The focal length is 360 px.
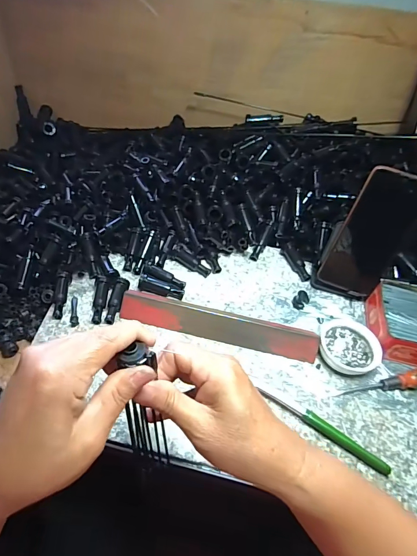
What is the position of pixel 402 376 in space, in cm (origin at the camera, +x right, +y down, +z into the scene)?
(23.5, 12.3, 48.4)

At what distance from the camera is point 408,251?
60.9cm

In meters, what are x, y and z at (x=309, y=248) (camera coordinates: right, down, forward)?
(0.154, -0.047, 0.608)

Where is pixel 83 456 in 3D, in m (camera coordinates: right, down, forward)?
(-0.070, 0.098, 0.191)

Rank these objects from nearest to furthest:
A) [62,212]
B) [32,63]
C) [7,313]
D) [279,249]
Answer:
[7,313], [62,212], [279,249], [32,63]

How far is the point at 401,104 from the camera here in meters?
0.676

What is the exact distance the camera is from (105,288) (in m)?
0.496

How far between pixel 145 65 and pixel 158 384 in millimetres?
667

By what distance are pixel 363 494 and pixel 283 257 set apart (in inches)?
15.22

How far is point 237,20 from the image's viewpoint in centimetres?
61.4

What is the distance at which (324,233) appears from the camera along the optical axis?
59.0cm

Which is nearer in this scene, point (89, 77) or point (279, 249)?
point (279, 249)

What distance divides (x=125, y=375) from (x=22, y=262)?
1.167 feet

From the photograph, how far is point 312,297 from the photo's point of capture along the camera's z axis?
0.569 m

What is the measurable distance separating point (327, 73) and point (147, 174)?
354 millimetres

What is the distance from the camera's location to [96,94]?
74.3cm

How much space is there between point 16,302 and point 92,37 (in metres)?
0.527

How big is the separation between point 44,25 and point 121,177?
1.197 feet

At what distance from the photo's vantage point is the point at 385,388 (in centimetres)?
47.8

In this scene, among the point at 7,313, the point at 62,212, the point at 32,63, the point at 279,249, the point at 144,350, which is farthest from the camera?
the point at 32,63

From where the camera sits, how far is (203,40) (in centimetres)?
64.8

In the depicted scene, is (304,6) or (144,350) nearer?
(144,350)

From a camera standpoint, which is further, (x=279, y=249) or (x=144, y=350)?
(x=279, y=249)
